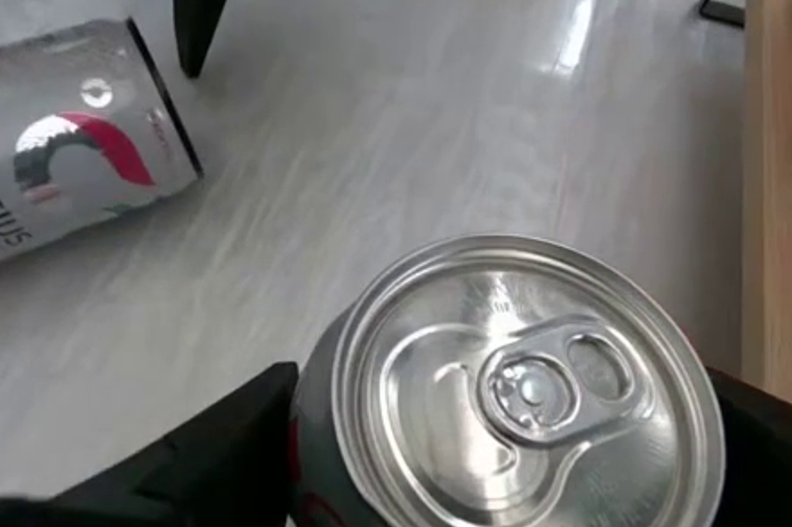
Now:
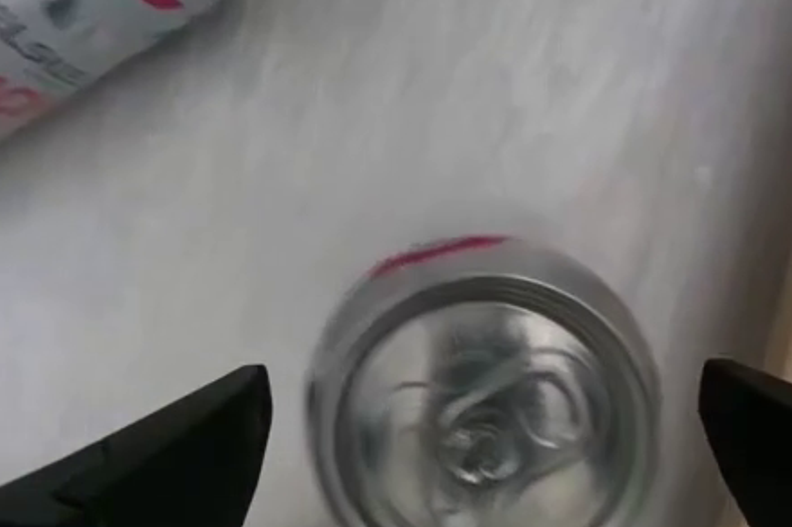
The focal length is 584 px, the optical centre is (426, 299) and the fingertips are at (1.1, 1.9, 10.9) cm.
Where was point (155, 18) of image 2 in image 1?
[124, 193]
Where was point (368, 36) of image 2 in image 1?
[317, 236]
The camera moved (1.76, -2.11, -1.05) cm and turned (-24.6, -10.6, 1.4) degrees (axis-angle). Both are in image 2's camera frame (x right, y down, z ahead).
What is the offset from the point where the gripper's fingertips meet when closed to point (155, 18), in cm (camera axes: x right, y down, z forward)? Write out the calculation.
Same point in image 1: (124, 193)
Lens distortion: small
With the camera's turn undone = (124, 193) rotated by (24.6, 10.6, -1.4) degrees = (204, -78)
Parallax in y = -78 - 18 = -96 px
Pixels from centre = -78 - 299 = -377 px
Depth = (focal length * move down - pixels from centre * move ahead) / parallax = (584 * (-2.11) - (-377) * (-1.05)) / (-96) = (-1232.24 - 395.85) / (-96) = -1628.09 / (-96) = 17.0 cm
Right of the camera: about -8.0 cm
Down from the camera: about -8.3 cm
From the fingertips = (right, down, depth) - fingertips = (-8.0, -8.3, 17.0) - (1.1, 1.9, 10.9) = (-9.1, -10.2, 6.1) cm
Between the fingers? no
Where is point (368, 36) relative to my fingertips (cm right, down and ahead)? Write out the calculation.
Same point in image 1: (317, 236)
Lens distortion: small
With the camera's turn undone = (317, 236) rotated by (24.6, 10.6, -1.4) degrees = (415, -43)
Parallax in y = -43 - 36 = -79 px
Pixels from centre = -43 - 299 = -342 px
Depth = (focal length * move down - pixels from centre * move ahead) / parallax = (584 * (-2.11) - (-342) * (-1.05)) / (-79) = (-1232.24 - 359.1) / (-79) = -1591.34 / (-79) = 20.1 cm
Right of the camera = (x - centre x) * depth / focal length = (368 - 426) * 20.1 / 584 = -2.0 cm
Down from the camera = (y - centre y) * depth / focal length = (36 - 299) * 20.1 / 584 = -9.1 cm
From the fingertips = (right, down, depth) - fingertips = (-2.0, -9.1, 20.1) - (1.1, 1.9, 10.9) = (-3.1, -11.0, 9.2) cm
Between the fingers? no
